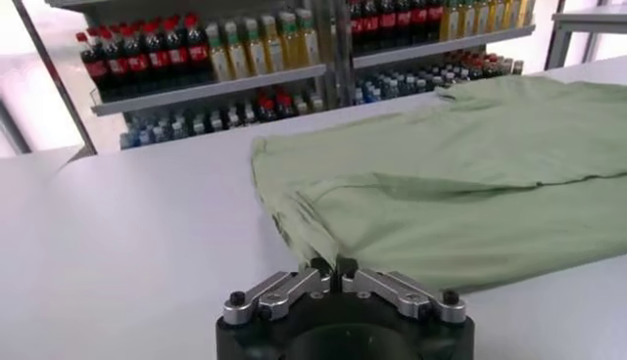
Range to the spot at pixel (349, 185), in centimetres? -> 33.3
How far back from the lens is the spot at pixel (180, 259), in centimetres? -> 28.8
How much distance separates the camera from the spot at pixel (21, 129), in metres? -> 1.799
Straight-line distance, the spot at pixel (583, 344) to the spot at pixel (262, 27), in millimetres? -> 1317
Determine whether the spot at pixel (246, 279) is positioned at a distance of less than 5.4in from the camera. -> No
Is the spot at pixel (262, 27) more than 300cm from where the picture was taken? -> No
